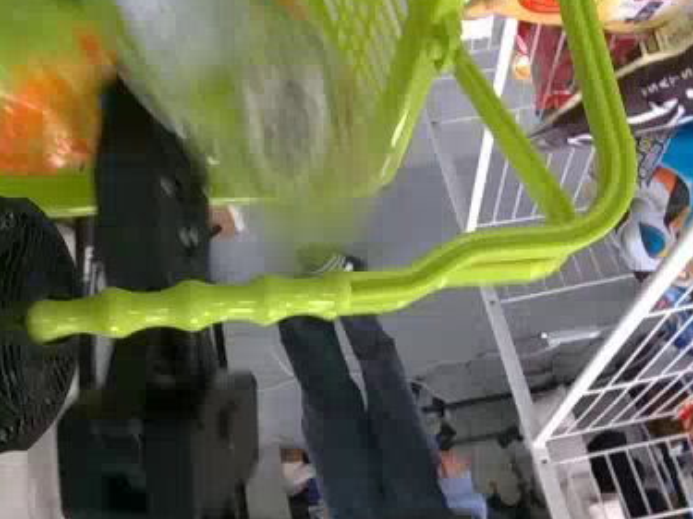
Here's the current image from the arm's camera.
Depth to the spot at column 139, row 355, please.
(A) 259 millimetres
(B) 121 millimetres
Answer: A
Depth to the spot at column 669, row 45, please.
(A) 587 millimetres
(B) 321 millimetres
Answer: A
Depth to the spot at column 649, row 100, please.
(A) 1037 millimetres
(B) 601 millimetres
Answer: B
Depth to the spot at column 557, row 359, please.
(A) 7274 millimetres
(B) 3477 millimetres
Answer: B
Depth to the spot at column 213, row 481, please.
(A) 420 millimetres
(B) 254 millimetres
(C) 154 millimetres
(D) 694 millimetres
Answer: B
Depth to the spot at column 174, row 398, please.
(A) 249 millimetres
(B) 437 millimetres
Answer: A
